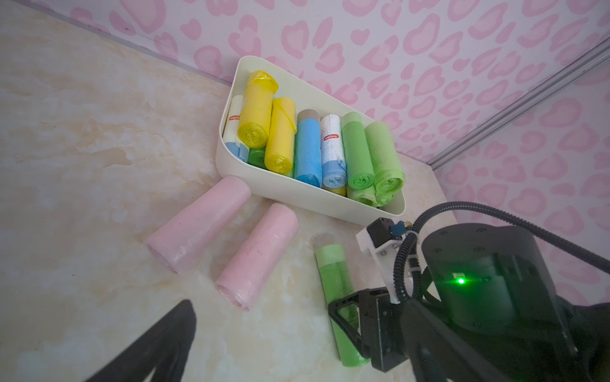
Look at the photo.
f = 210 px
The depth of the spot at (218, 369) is 9.0 in.
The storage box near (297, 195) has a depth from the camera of 13.2 in.
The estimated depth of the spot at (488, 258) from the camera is 5.2 in.
